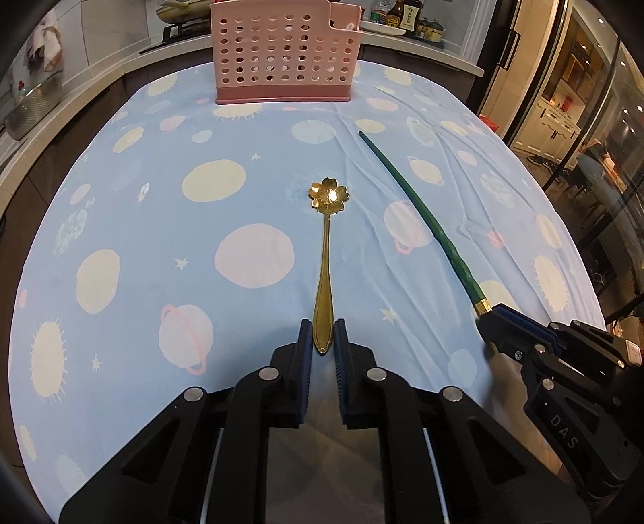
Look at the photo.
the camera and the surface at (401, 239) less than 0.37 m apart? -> Yes.
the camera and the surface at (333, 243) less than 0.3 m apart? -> Yes.
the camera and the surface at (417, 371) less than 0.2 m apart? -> Yes.
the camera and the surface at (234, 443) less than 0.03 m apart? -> No.
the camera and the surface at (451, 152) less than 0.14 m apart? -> No.
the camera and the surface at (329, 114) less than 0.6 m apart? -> Yes.
